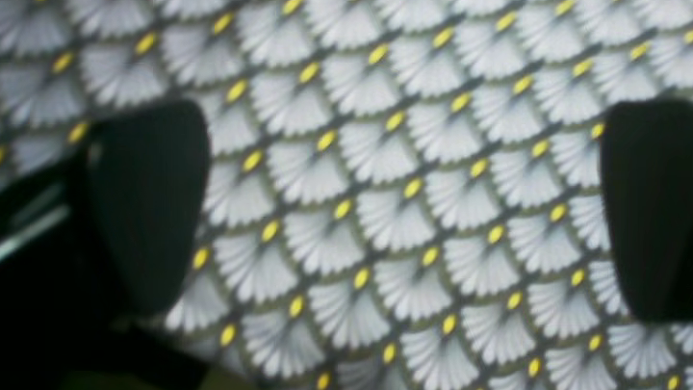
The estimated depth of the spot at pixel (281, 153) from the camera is 20.8 centimeters.
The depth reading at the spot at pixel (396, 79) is 21.1 centimeters.
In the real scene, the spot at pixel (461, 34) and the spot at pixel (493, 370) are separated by 13.7 centimeters, point to point.
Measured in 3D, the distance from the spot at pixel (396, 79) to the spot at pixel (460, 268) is 8.1 centimeters.
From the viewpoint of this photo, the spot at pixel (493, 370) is 20.5 centimeters away.
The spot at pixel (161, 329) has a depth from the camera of 20.2 centimeters.
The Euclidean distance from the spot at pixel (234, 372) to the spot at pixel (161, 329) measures 3.1 centimeters.
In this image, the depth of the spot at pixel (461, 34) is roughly 21.2 centimeters.
